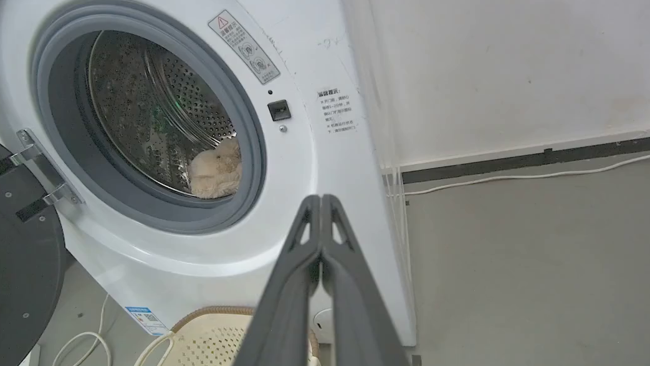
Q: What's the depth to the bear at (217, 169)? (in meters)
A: Close to 0.592 m.
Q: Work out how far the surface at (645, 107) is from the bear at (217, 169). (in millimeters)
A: About 1010 mm apart.
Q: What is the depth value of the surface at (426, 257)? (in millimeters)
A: Approximately 742 mm.
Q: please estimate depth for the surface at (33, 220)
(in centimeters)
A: About 46.2 cm from the camera.
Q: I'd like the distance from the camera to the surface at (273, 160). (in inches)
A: 16.1 in, roughly.
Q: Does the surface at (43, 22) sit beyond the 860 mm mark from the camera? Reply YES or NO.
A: NO
